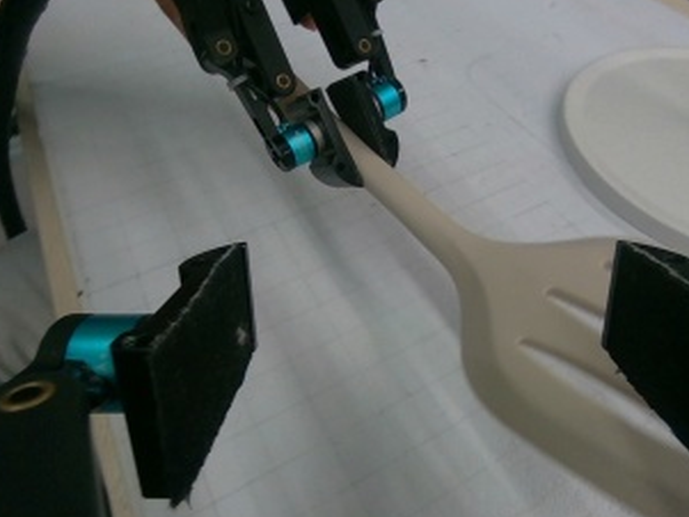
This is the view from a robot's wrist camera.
<question>So how far is the spot at [468, 149] from the spot at [513, 239] in centimeters? Round it. Leave out the unit.</question>
<answer>7</answer>
<question>Is the spot at [479, 14] further back in the scene than the spot at [605, 188]? True or false?</question>
<answer>true</answer>
<question>Check whether the distance from the camera to the spot at [575, 328] is below 21cm. True or false?</question>
<answer>true</answer>
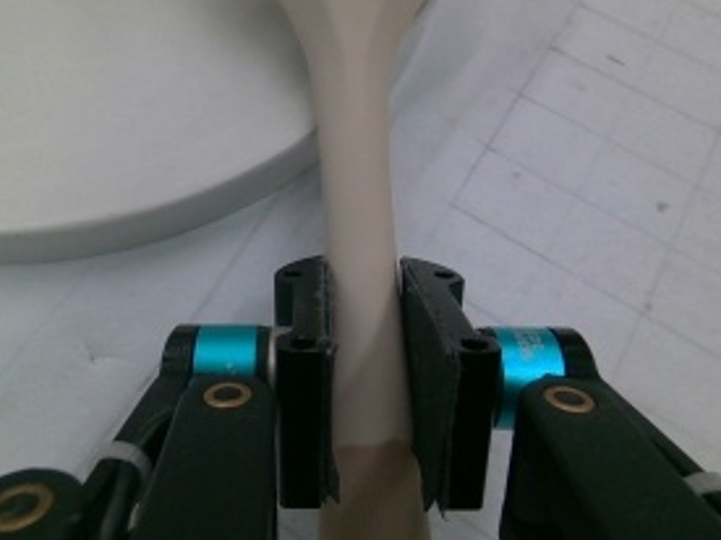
<question>So how far is the spot at [103, 186] from the spot at [380, 79] in centimeters? Round it. Leave out the unit.</question>
<answer>6</answer>
<question>Is the spot at [526, 131] further back in the scene than the spot at [103, 186]? True or false?</question>
<answer>true</answer>
<question>Check whether the distance from the camera to the spot at [380, 79] is below 20cm. True or false?</question>
<answer>true</answer>
